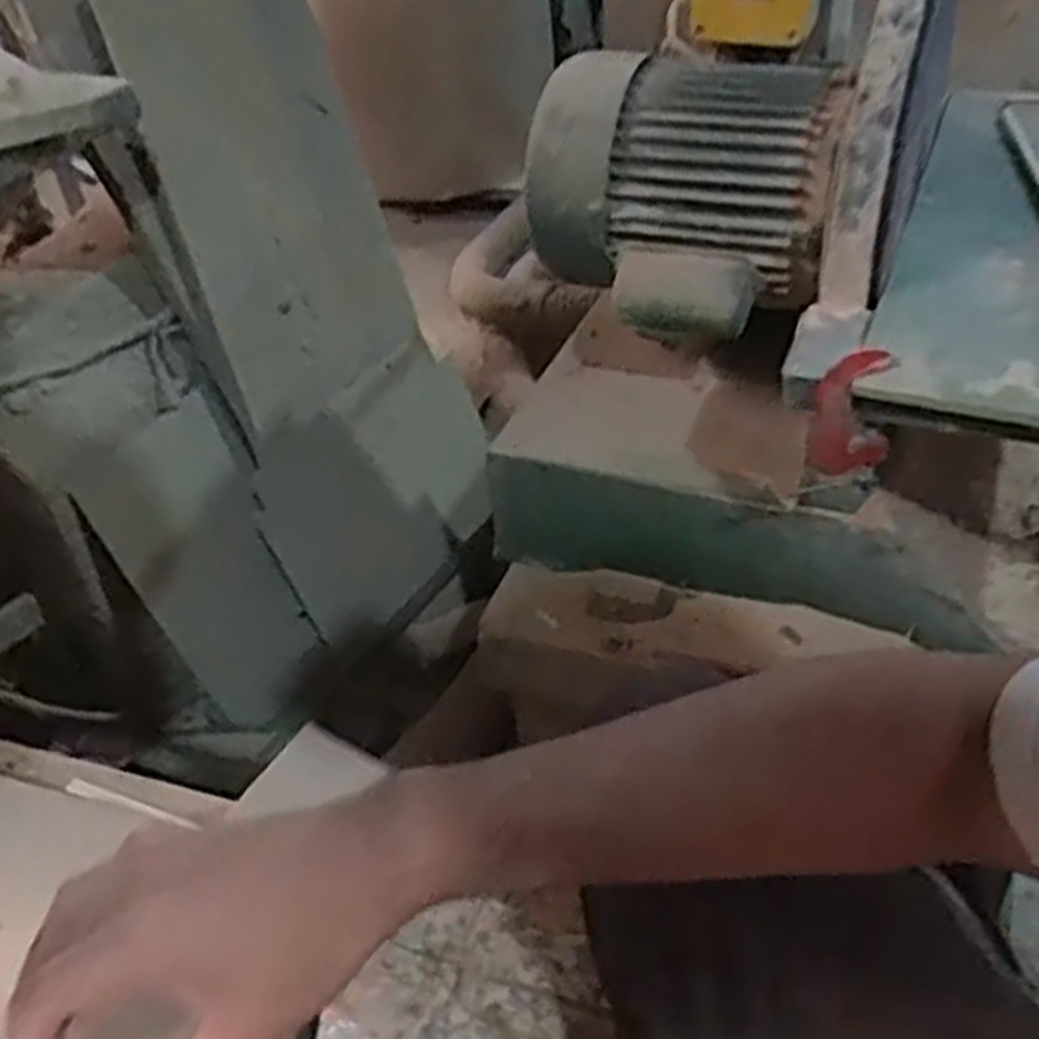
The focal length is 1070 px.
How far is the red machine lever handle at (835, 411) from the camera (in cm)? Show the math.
Edge pixels: (854, 351), (845, 474)
Actual span ≈ 6.9 cm
Apparent span = √((854 − 845)² + (474 − 351)²) = 123 px
Distance from the camera = focal length × actual span / apparent span = 1070 × 6.9 / 123 = 60.0 cm
